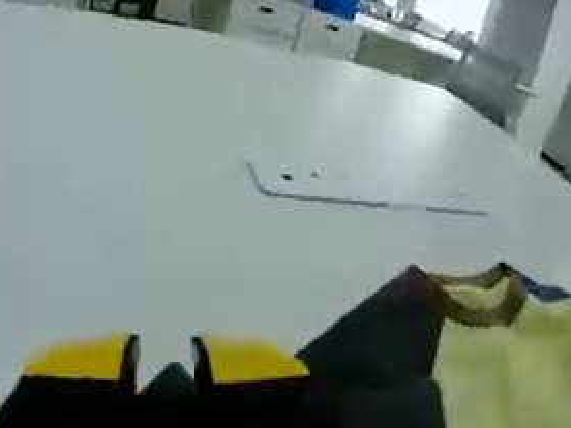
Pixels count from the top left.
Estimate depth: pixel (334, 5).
Estimated at 237.9 cm.

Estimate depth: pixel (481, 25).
Estimated at 429.2 cm.

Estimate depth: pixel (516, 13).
Estimated at 362.9 cm.

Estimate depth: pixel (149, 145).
Estimated at 36.5 cm.

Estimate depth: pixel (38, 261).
Estimated at 21.4 cm.

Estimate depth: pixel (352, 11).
Estimated at 238.7 cm.

